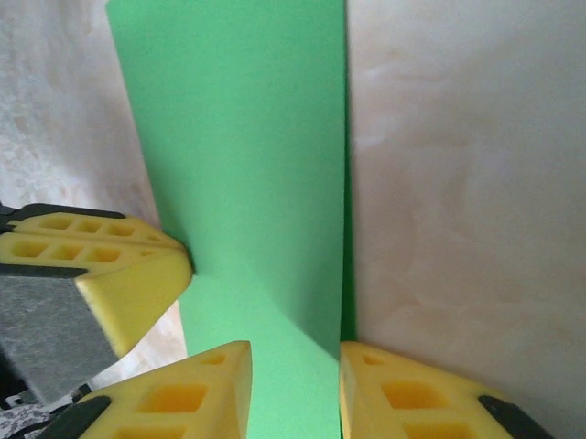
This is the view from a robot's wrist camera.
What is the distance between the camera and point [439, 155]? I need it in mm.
64 mm.
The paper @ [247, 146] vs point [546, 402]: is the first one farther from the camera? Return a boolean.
True
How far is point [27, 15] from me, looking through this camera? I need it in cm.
19.6 cm.
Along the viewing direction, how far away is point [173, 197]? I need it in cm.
14.0 cm.
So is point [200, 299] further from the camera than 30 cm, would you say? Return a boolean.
False
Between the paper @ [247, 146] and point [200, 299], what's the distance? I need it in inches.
3.1 in.
